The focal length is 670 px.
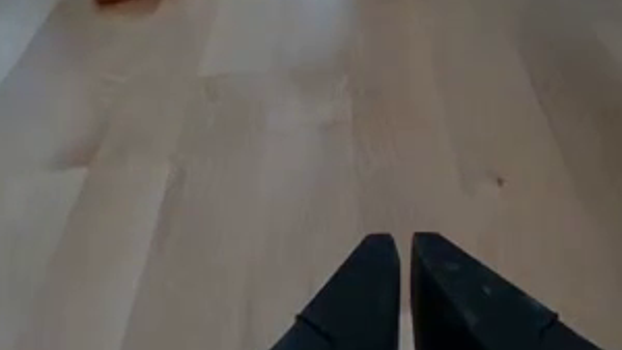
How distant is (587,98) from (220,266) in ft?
0.596

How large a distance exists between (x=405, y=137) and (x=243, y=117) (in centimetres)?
8.7

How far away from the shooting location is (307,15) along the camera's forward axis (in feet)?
1.361

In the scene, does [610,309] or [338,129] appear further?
[338,129]

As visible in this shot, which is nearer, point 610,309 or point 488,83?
point 610,309

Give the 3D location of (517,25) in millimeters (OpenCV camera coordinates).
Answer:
(113, -82, 361)

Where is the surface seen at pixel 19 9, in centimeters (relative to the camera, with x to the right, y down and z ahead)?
(-21.9, -12.5, 50.9)

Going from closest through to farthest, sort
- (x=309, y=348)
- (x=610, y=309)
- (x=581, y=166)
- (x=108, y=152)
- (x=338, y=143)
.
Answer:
(x=309, y=348), (x=610, y=309), (x=581, y=166), (x=338, y=143), (x=108, y=152)

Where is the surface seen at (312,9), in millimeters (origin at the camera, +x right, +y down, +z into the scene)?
(1, -104, 419)

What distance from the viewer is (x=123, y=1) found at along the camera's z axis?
0.482 m

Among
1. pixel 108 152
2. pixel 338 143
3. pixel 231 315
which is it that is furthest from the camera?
pixel 108 152

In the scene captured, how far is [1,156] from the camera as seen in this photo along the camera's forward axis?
14.16 inches

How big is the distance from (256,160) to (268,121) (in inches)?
1.15

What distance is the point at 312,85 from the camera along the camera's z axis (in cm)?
35.4

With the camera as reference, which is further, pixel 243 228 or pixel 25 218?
pixel 25 218

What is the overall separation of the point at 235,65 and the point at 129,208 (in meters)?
0.116

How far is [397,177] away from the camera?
28.9 cm

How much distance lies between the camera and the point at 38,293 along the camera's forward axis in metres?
0.278

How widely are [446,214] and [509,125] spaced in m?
0.062

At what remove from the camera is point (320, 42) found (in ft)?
1.266

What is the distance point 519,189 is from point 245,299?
4.61 inches

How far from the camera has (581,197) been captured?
0.853 ft

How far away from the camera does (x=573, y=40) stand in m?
0.340
